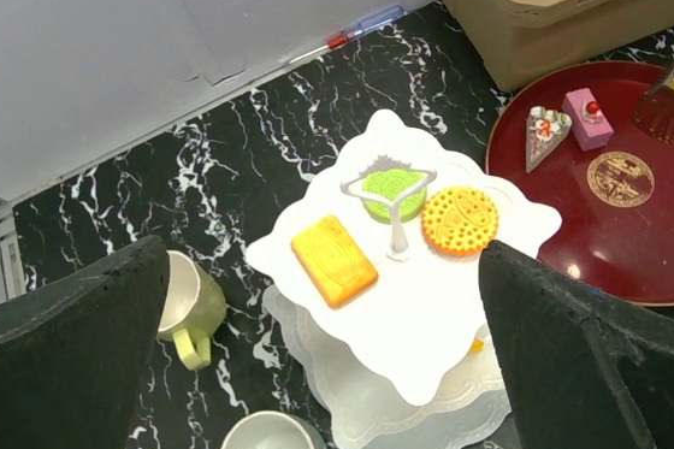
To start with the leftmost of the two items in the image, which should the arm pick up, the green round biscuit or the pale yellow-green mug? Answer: the pale yellow-green mug
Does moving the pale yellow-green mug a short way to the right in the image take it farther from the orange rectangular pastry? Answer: no
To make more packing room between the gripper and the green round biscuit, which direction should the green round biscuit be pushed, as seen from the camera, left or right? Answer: right
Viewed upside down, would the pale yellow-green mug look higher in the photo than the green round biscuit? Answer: yes
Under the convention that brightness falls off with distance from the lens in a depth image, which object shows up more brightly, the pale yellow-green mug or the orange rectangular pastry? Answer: the orange rectangular pastry
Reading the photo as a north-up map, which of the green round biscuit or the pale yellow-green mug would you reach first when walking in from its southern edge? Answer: the pale yellow-green mug
